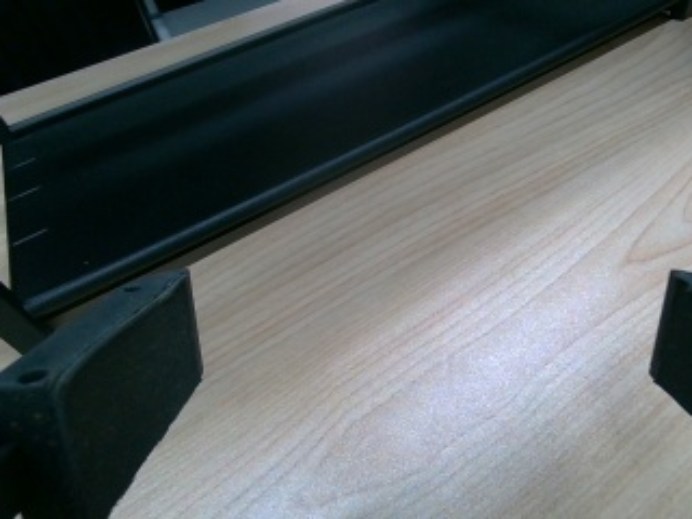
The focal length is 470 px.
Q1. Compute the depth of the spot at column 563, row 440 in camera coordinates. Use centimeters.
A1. 16 centimeters.

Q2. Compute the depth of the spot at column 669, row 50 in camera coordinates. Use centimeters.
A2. 36 centimeters.

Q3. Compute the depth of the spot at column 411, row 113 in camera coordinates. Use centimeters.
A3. 32 centimeters.

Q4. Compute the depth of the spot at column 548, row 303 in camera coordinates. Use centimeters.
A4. 21 centimeters.

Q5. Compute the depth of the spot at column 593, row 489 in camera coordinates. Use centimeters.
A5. 15 centimeters.

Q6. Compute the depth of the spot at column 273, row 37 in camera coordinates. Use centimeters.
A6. 48 centimeters.

